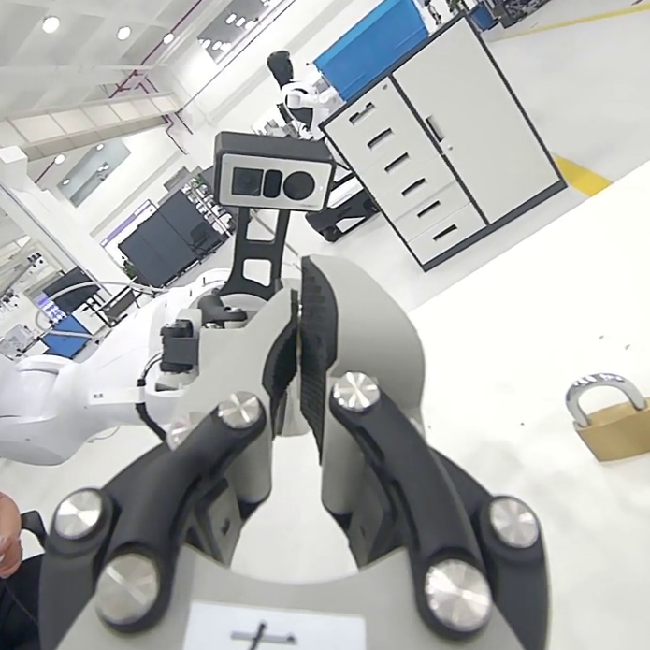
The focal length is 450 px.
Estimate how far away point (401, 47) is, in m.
1.585
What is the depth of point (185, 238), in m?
4.186
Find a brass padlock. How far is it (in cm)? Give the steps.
Position in the image: (620, 424)
Endpoints: (580, 438), (648, 397)
Span in the image = √((648 - 580)² + (438 - 397)²) = 79 px
Physical span ≈ 4.2 cm
Depth = focal length × physical span / span in the image = 450 × 4.2 / 79 = 23.9 cm
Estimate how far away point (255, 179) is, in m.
0.239
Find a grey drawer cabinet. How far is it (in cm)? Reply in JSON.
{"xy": [438, 161], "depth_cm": 162.1}
